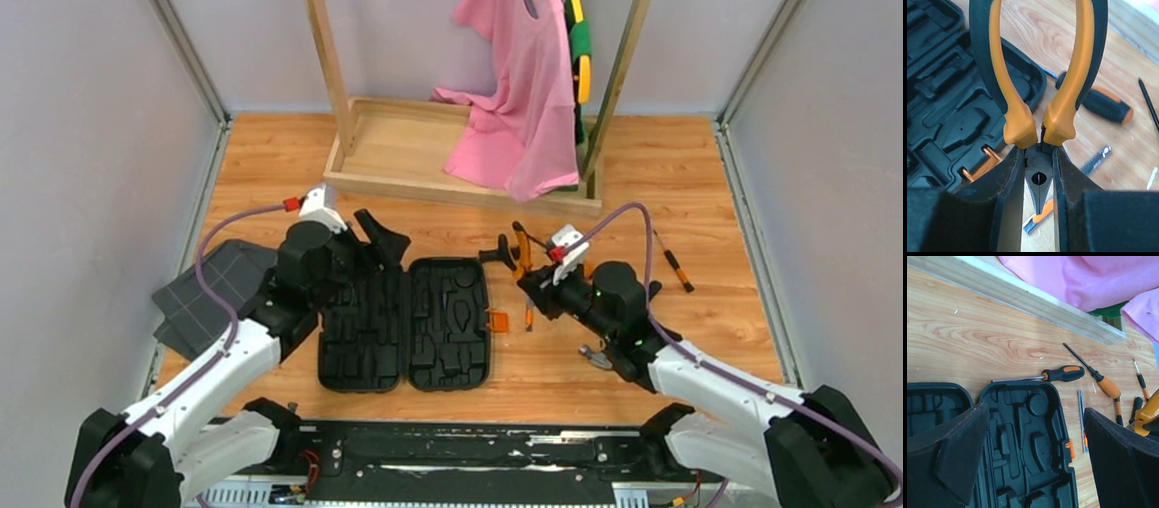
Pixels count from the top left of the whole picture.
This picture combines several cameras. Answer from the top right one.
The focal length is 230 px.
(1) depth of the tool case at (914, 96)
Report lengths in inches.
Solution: 11.6 in
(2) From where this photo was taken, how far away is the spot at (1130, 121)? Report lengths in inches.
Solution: 10.6 in
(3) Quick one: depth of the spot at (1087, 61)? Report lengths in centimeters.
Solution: 10.1 cm
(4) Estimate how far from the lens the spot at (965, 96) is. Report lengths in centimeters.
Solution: 28.2 cm
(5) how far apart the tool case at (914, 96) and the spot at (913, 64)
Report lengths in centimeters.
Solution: 3.8 cm
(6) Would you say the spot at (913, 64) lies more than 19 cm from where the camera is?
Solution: Yes
